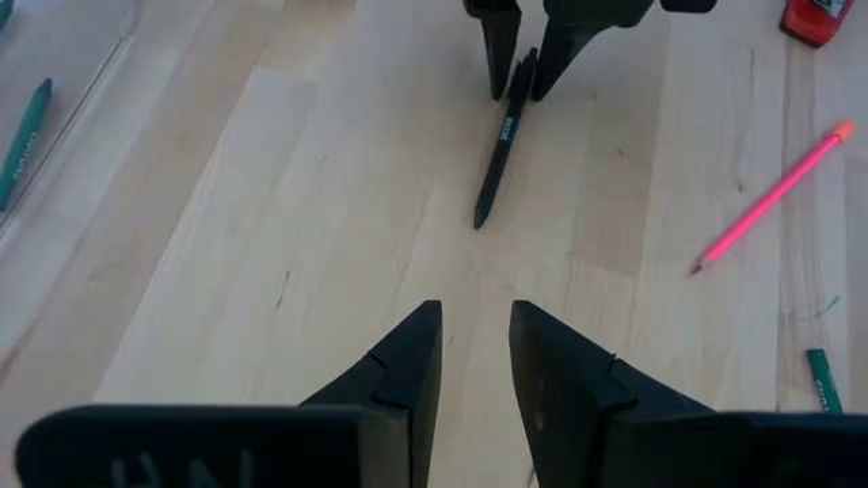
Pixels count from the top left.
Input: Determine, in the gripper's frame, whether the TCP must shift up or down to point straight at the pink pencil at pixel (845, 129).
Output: To aim directly at the pink pencil at pixel (845, 129), the end effector must shift, in its own frame, up.
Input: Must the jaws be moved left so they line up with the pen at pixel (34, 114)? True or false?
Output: true
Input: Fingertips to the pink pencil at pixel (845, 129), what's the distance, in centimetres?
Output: Distance from the claw tips to the pink pencil at pixel (845, 129) is estimated at 37.4 cm.
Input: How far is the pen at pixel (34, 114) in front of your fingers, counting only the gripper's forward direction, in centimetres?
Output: The axial distance from the jaws to the pen at pixel (34, 114) is 18.6 cm.
